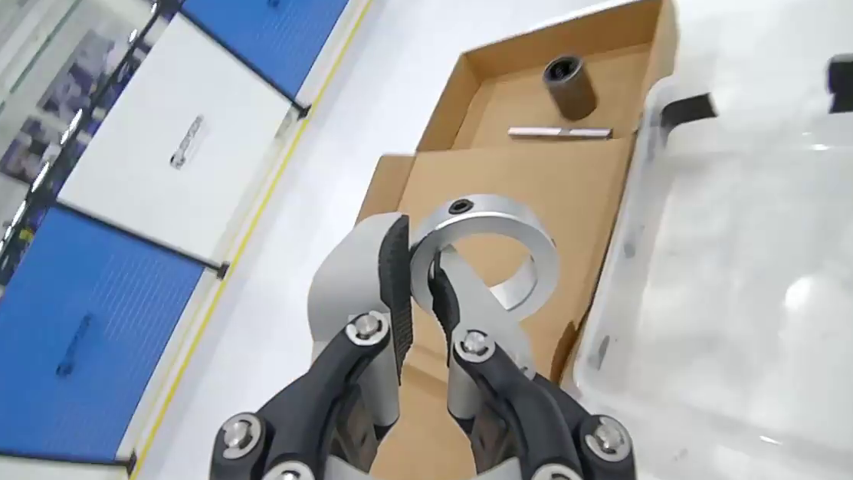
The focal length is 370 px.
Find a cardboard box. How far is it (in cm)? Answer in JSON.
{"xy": [572, 184], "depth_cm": 38.9}
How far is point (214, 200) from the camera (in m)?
2.657
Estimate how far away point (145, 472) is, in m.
2.157
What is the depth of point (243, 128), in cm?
272.4
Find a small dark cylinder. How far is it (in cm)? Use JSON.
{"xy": [565, 77], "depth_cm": 44.4}
